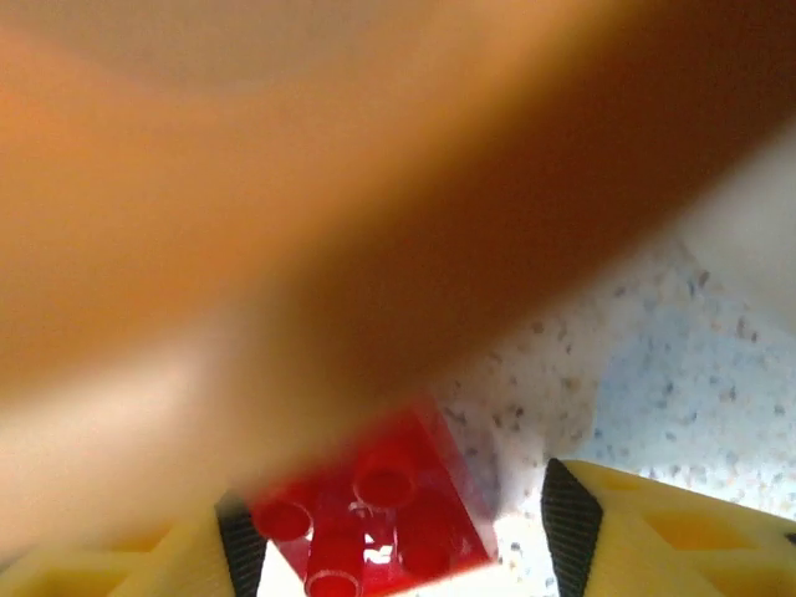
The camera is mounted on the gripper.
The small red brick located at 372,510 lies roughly 0.01 metres from the fingertips.
